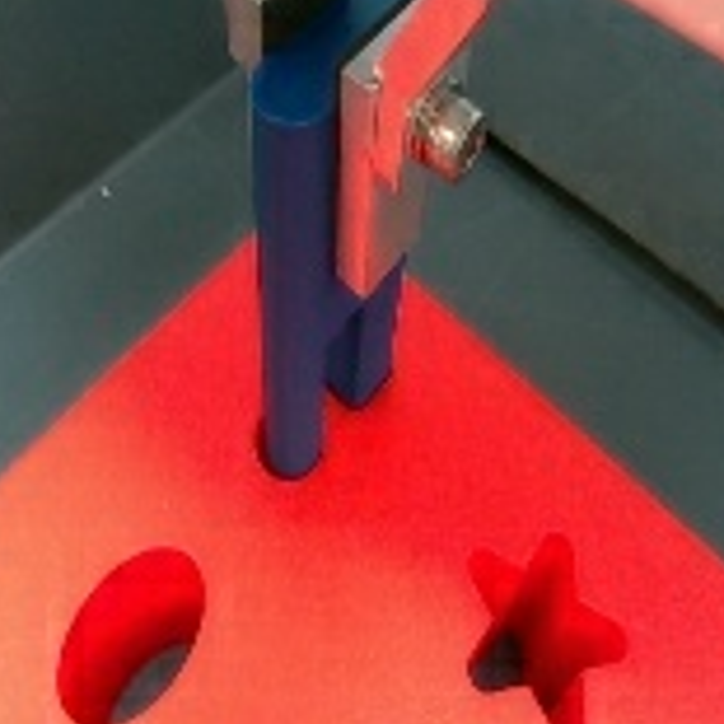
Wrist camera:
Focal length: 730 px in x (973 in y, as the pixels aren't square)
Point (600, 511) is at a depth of 7.4 in.
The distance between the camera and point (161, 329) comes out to 7.9 in.
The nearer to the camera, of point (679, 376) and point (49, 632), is point (49, 632).
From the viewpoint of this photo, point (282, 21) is 4.9 in away.
